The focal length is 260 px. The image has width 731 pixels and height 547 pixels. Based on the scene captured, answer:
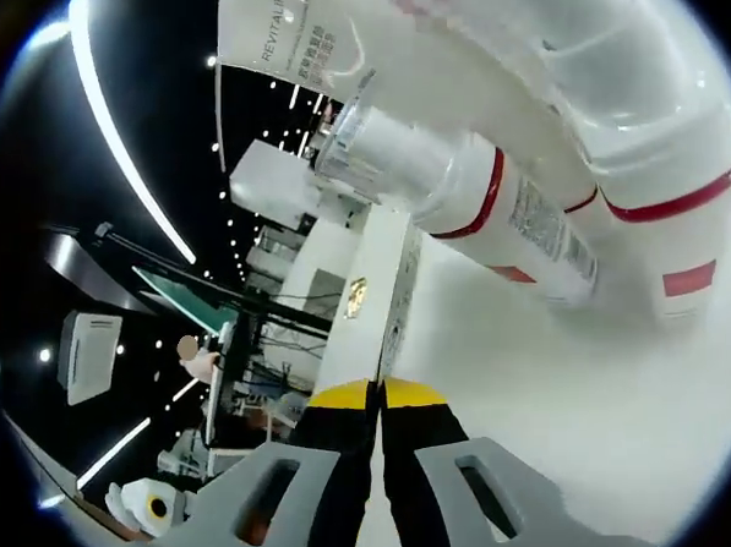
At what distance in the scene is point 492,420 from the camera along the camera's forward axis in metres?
0.106

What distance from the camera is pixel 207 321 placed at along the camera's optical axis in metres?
0.452

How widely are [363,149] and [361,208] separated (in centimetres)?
429.0

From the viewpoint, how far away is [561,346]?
89 mm

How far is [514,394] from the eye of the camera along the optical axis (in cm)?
10.2

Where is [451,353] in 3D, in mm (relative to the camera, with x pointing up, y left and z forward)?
(-53, -56, 160)

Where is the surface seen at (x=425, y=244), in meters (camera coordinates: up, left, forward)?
(0.029, -0.060, 0.254)

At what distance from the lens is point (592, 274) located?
0.239ft

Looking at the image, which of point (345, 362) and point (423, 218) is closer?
point (423, 218)

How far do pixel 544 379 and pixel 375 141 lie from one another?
0.387 ft

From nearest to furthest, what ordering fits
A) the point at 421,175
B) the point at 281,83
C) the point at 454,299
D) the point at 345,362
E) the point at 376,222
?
the point at 421,175 < the point at 454,299 < the point at 345,362 < the point at 376,222 < the point at 281,83

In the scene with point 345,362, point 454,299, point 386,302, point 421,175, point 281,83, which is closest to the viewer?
point 421,175

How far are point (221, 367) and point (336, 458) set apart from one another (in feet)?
1.470

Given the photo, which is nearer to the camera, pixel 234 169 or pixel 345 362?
pixel 345 362

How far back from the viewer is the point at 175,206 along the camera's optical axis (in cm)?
299.4

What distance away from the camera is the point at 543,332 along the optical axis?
0.335ft

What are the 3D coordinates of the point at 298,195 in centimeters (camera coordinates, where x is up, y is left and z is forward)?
(135.8, 118.1, 427.3)

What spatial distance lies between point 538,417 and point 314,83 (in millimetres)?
160

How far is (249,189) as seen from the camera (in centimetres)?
414.4

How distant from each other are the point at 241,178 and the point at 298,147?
185.5 centimetres

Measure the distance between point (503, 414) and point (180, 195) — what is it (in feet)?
13.863

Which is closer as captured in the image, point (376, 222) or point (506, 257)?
point (506, 257)

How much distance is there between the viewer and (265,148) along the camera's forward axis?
4.195 m
